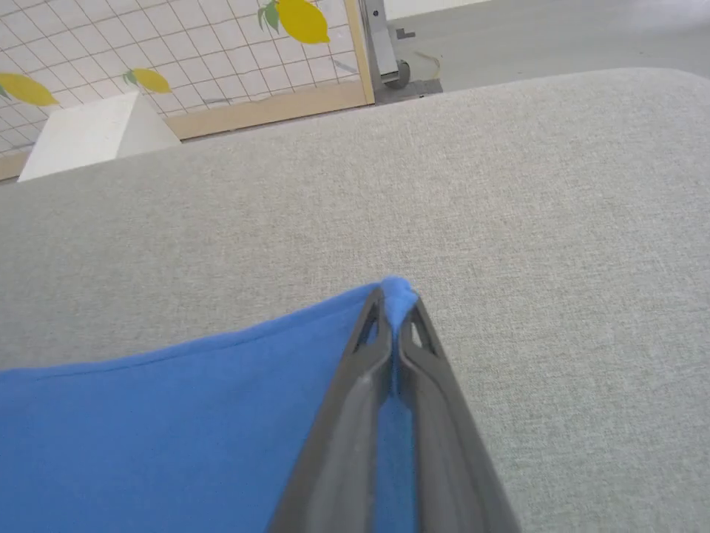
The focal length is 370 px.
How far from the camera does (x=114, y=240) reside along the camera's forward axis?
0.273m

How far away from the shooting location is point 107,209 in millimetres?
297

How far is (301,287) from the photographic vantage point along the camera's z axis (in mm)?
221

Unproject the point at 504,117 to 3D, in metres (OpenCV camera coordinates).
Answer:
(0.114, -0.114, 0.271)

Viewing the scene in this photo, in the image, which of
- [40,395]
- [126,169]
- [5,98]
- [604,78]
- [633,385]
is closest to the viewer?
[633,385]

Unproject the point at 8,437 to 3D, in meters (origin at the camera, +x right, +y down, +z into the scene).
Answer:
(-0.173, 0.085, 0.186)

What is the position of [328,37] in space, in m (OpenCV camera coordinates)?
(-0.051, -0.441, 0.701)

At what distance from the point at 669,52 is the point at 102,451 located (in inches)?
44.73

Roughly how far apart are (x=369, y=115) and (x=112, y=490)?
0.295 meters

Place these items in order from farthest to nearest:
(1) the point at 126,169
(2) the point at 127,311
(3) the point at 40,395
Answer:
(1) the point at 126,169, (2) the point at 127,311, (3) the point at 40,395

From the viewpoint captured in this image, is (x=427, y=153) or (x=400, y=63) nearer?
(x=427, y=153)

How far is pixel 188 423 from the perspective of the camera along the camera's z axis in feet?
0.522

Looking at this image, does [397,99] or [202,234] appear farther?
[397,99]

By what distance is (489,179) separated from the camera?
0.781ft

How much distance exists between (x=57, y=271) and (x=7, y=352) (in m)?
0.060

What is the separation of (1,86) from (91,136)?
23.0cm

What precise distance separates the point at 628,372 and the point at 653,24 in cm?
104.5

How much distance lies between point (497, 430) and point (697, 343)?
11.4 cm

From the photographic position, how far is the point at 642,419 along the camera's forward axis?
0.518 ft

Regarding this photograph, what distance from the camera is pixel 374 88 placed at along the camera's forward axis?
2.678 feet

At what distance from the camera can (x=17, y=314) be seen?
0.836 ft

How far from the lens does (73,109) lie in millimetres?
808
